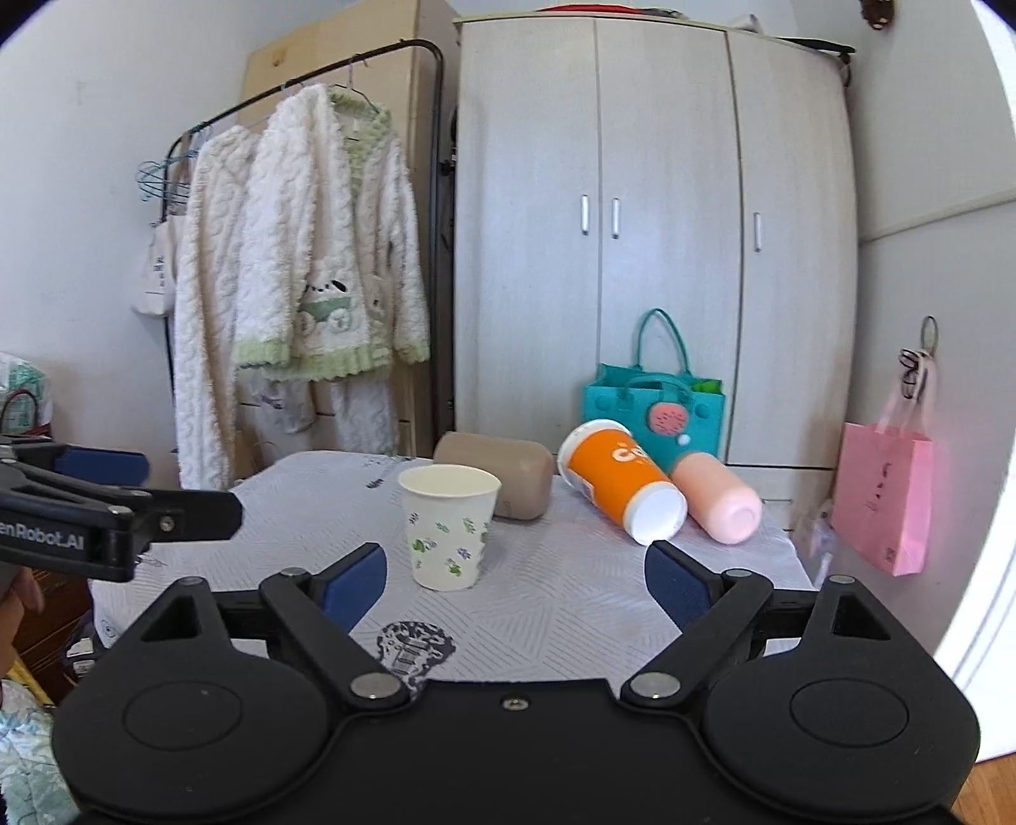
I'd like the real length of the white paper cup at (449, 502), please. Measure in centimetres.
9.7
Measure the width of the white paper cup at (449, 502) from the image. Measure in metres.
0.058
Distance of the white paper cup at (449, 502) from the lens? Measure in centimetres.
30.8
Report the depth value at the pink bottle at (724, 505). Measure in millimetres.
389
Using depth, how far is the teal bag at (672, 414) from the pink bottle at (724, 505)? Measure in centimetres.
52.7
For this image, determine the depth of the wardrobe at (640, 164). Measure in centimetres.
94.4
